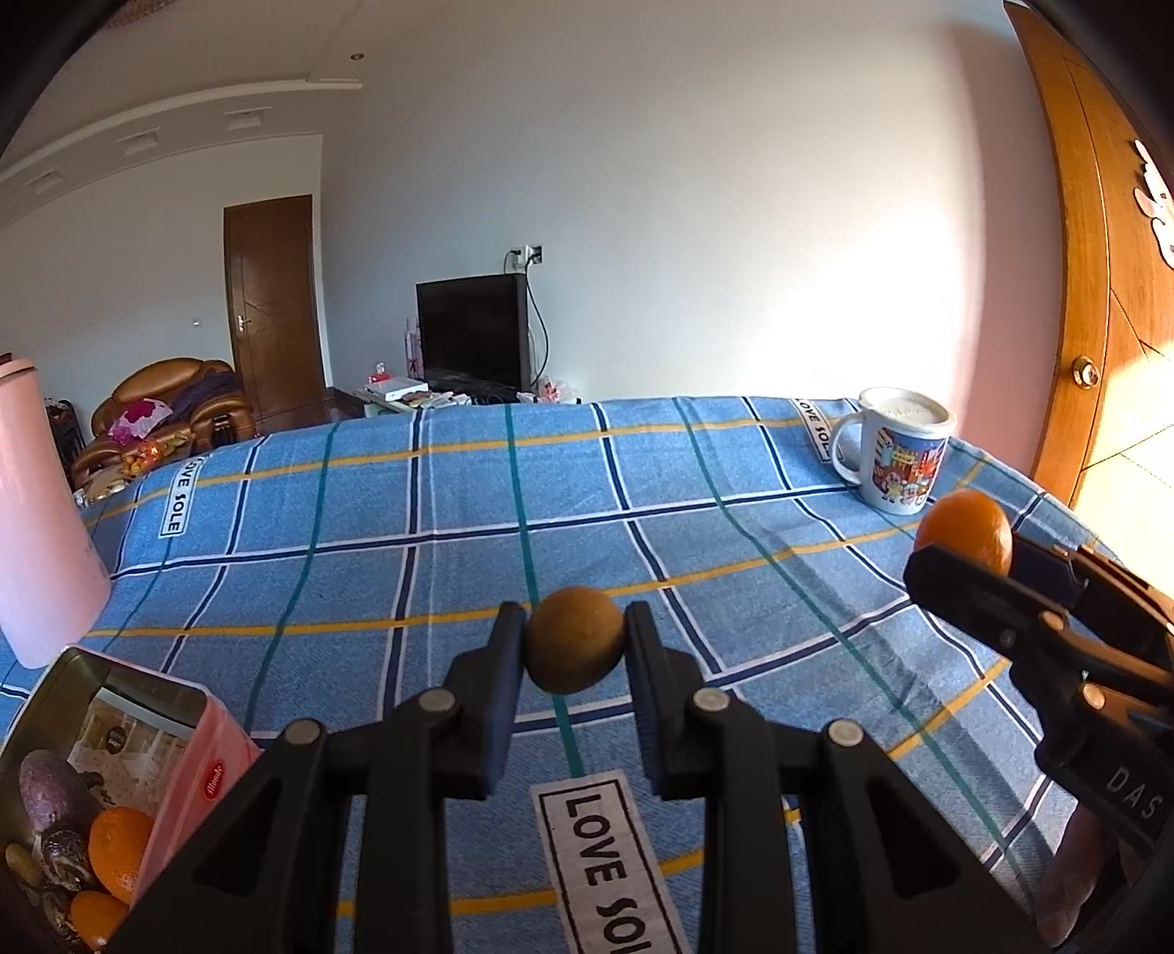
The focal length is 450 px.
Moving the blue checked cloth at pixel (340,561) over to the small brownish-yellow fruit at pixel (577,627) requires a horizontal shift in the frame to the right.
The cartoon-printed white mug, as compared with the small brownish-yellow fruit at pixel (577,627), is found further to the right in the image.
the blue checked cloth at pixel (340,561) is the destination; in depth from the camera, the television goes closer
the on-screen vertical direction for getting the television to the small brownish-yellow fruit at pixel (577,627) is down
Pushing the small brownish-yellow fruit at pixel (577,627) to the blue checked cloth at pixel (340,561) moves it, in depth from the camera, farther
